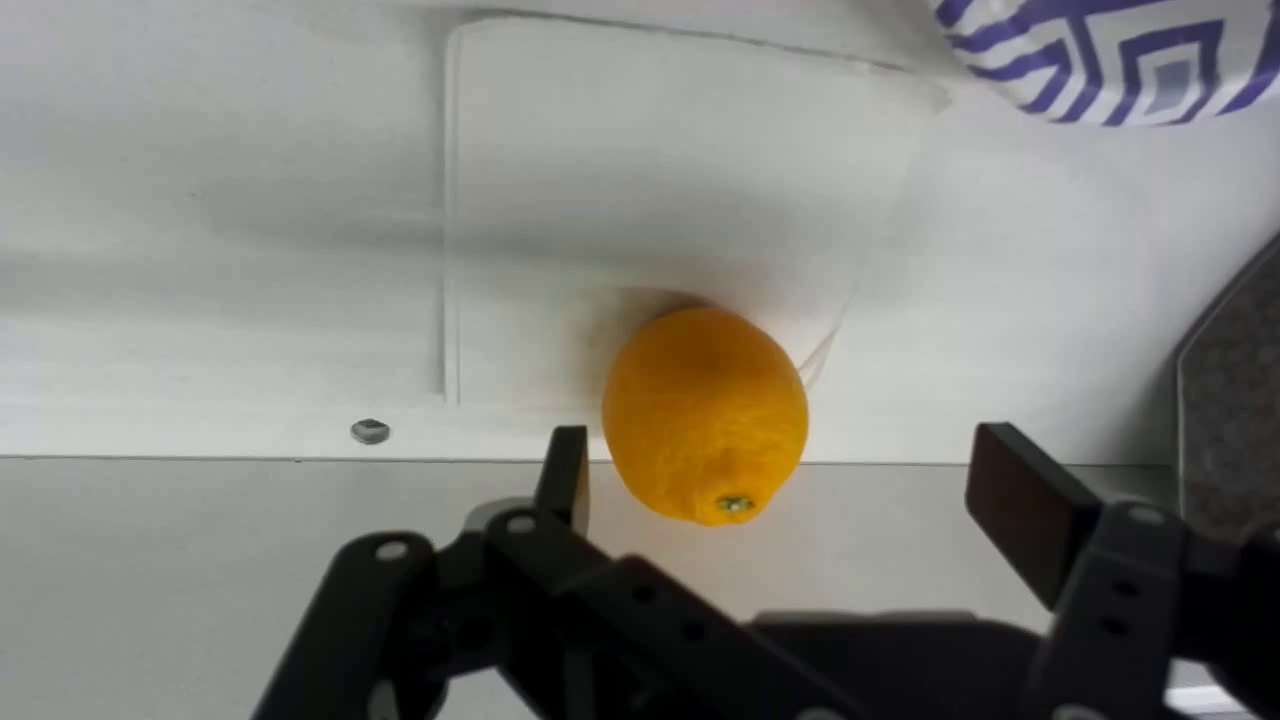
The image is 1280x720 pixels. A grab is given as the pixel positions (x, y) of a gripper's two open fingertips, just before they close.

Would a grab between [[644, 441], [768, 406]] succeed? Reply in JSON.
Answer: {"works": false, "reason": "too_narrow"}

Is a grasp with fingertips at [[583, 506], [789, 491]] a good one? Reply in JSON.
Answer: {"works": false, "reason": "misses"}

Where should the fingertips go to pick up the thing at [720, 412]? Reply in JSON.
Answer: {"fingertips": [[582, 392], [817, 424]]}

